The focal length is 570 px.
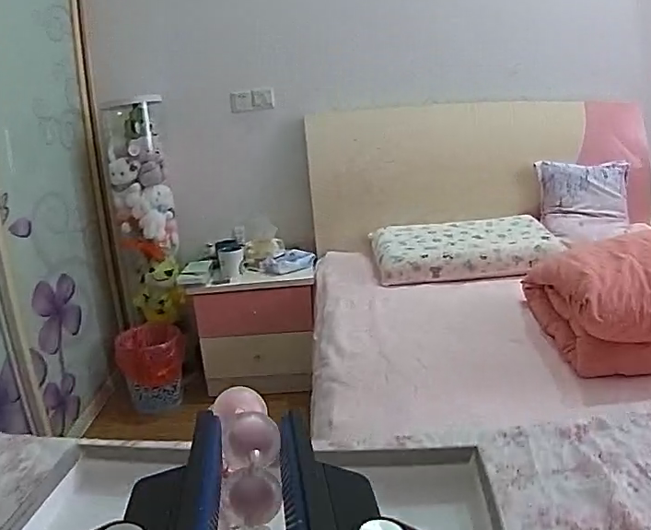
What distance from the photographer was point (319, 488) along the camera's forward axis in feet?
0.291

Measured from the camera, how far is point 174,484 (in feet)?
0.290

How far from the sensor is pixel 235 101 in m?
2.237

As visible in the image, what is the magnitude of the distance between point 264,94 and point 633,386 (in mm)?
1739

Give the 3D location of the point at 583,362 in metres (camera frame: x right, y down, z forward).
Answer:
(0.582, 0.210, 1.169)

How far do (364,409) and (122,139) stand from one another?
1.514 meters

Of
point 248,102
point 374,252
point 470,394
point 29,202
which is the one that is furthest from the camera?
point 248,102

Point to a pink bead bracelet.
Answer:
[249, 497]

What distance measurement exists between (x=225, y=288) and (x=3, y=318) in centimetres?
80.3

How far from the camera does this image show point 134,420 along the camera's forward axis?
199.5 centimetres

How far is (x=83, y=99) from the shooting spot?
2.154 meters

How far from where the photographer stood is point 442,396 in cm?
116.2

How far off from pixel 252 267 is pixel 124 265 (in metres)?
0.577

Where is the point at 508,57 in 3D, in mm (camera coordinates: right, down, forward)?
(782, -858, 2183)

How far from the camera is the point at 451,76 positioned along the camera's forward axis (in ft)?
7.245

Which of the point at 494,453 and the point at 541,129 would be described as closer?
the point at 494,453

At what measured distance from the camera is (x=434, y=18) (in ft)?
7.057
